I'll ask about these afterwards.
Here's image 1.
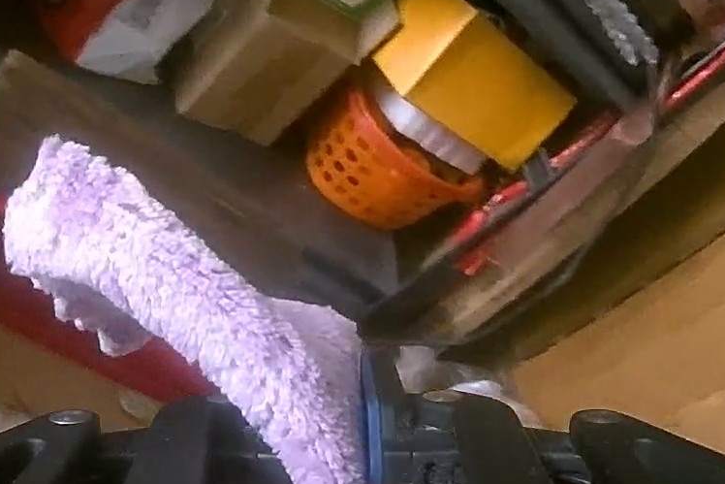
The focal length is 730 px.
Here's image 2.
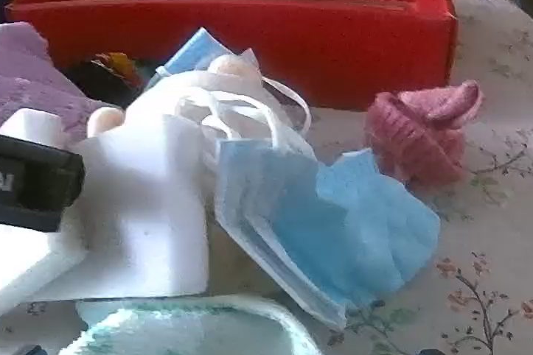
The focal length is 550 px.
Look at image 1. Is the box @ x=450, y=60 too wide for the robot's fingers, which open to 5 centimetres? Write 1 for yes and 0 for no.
1
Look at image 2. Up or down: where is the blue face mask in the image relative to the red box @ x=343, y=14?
down
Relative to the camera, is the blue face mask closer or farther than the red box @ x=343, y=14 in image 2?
closer
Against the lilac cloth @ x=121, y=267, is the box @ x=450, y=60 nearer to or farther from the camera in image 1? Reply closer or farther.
farther
